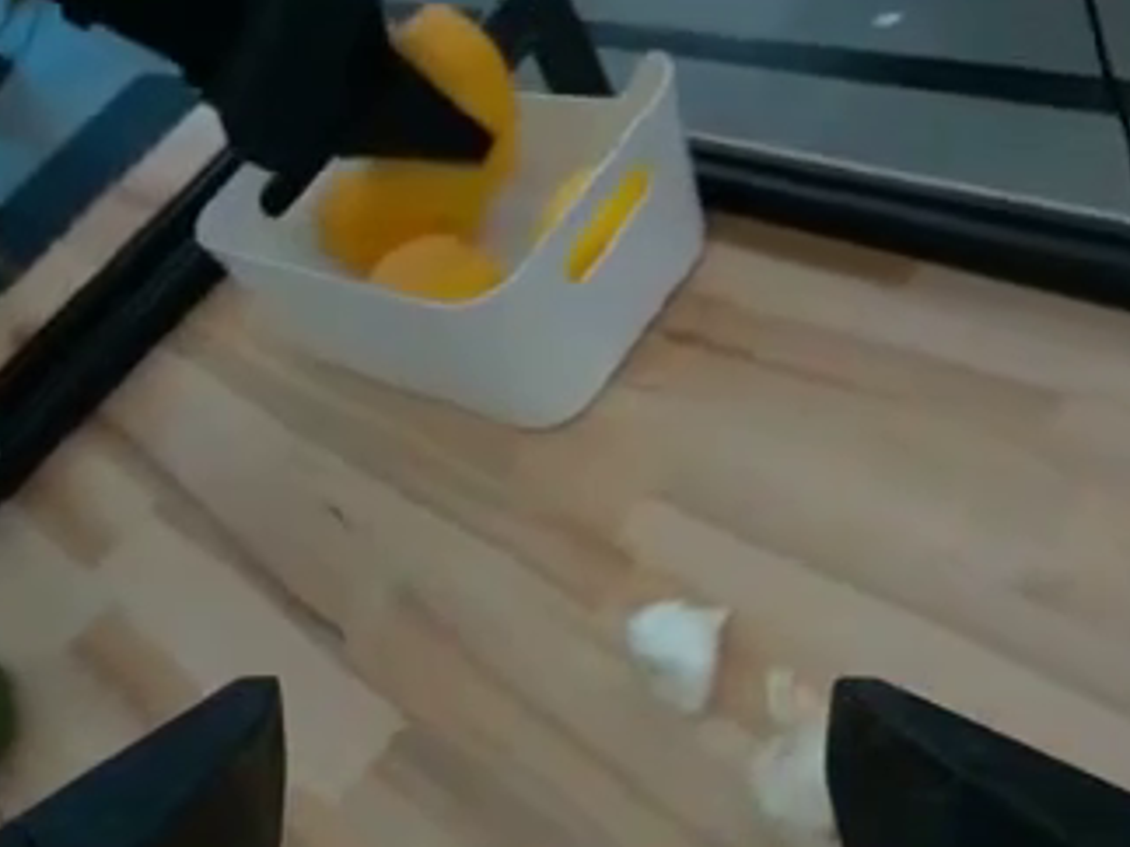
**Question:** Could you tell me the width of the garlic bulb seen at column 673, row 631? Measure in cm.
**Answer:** 2.8 centimeters

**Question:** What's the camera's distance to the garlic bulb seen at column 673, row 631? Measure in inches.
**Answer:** 13.9 inches

